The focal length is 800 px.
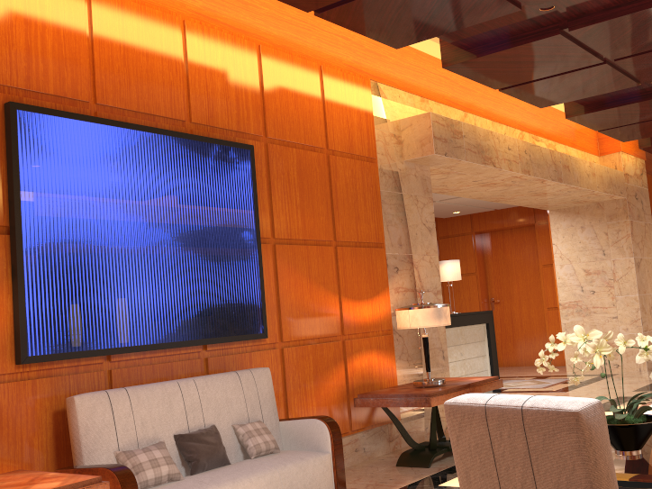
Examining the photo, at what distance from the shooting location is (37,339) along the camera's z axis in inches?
174

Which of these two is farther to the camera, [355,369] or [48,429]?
[355,369]

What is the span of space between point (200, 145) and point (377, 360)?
2652mm

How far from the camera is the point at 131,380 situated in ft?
16.2

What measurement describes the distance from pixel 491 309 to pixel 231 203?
1093 centimetres

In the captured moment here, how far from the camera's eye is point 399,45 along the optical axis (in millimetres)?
6140

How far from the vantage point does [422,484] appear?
5742 mm

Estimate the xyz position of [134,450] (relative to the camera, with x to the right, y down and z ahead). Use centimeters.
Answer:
(-106, 114, 444)

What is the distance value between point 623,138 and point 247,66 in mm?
6309

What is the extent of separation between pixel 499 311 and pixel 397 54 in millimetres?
8730

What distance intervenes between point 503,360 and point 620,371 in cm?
324

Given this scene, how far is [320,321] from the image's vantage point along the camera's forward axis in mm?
6509

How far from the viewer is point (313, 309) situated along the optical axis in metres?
6.46

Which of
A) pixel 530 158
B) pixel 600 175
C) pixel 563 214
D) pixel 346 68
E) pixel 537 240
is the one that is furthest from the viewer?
pixel 537 240

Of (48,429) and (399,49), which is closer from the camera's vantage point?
(48,429)

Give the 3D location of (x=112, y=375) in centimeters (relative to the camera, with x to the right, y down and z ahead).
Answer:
(-129, 79, 484)

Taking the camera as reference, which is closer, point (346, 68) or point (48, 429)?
point (48, 429)

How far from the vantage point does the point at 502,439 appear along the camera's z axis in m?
2.34

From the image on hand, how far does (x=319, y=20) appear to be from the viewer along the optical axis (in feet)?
23.2

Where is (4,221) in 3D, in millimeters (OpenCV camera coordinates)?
(-1764, -124, 4396)

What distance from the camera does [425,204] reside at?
26.9ft

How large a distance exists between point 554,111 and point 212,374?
7778 millimetres

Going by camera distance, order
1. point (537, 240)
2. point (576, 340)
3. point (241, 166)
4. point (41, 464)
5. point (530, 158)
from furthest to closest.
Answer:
point (537, 240) > point (530, 158) > point (241, 166) > point (41, 464) > point (576, 340)
